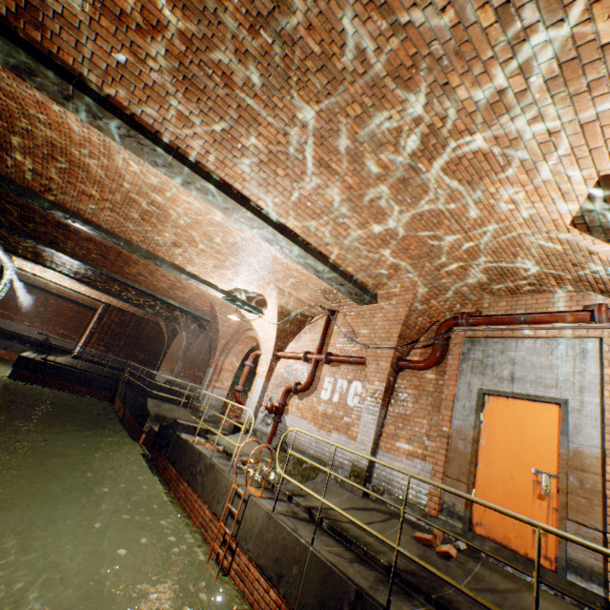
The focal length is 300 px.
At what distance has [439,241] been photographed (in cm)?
500

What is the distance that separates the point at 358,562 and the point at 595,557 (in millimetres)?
2831

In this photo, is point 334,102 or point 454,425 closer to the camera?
point 334,102

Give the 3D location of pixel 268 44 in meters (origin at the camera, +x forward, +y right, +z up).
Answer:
(3.04, -0.37, 2.60)

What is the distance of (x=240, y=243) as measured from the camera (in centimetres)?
719

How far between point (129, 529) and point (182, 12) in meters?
11.5

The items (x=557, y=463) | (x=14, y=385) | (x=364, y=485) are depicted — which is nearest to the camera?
(x=557, y=463)

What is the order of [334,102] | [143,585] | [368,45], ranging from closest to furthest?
[368,45] < [334,102] < [143,585]

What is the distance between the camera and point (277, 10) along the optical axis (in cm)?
276

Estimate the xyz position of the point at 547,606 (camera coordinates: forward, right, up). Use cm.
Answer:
(360, 286, -356)

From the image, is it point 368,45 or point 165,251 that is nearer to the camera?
point 368,45

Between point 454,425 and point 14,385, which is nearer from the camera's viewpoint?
point 454,425

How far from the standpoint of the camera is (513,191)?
12.0 feet

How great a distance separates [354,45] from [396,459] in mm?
6541

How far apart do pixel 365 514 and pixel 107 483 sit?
1151cm

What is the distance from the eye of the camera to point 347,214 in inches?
194

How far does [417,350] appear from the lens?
6.82 meters

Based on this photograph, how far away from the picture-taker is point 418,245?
17.2 ft

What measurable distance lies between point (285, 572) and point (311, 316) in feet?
22.9

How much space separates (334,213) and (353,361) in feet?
14.1

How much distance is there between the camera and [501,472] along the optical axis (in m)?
4.71

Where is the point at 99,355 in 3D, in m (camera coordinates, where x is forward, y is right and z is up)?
(20.03, -13.49, -3.35)

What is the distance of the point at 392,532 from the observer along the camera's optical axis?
5.00 meters
